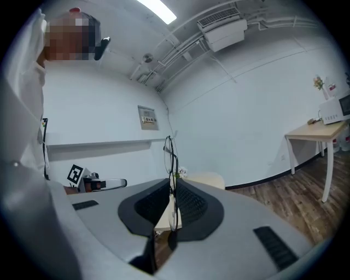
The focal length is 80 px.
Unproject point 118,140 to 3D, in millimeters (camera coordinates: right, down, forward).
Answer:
(-834, 18, 1051)

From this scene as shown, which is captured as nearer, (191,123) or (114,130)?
(114,130)

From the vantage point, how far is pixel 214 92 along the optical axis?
1.56 m

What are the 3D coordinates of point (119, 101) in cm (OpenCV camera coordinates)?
(-101.2, -65.5, 121.8)

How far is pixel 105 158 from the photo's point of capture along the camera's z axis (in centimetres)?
96.1

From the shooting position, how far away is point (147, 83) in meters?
1.93

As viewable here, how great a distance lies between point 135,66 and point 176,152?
7.551 feet

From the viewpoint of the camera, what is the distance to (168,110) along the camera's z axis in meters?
2.25

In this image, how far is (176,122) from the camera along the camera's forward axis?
2.12 meters

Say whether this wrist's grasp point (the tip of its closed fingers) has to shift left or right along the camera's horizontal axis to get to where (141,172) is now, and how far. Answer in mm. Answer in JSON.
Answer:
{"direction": "left", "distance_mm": 601}

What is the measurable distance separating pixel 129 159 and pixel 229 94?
7.306 ft

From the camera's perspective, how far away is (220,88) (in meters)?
1.48

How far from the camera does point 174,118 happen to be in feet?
7.07

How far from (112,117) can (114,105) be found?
250mm

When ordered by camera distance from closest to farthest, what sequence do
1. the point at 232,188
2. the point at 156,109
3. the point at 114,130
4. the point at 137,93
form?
the point at 114,130
the point at 232,188
the point at 137,93
the point at 156,109

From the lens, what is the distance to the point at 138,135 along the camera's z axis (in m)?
1.36

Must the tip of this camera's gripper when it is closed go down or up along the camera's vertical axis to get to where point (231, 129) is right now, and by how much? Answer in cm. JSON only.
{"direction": "up", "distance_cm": 24.1}

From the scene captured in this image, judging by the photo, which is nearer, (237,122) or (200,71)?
(237,122)

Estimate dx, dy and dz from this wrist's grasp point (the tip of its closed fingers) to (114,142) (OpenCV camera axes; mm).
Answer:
(-889, -4, 920)

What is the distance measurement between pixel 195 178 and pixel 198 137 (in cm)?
112.3

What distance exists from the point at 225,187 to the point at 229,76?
92.02 inches

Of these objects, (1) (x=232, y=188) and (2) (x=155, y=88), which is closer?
(1) (x=232, y=188)

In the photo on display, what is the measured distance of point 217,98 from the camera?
5.036 ft

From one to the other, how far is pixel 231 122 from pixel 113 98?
221.4 centimetres

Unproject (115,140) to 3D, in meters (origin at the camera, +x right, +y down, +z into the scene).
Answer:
(-0.862, 0.018, 1.012)

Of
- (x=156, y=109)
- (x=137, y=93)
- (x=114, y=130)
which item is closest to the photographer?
(x=114, y=130)

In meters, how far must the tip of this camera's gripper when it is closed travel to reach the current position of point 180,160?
2.04
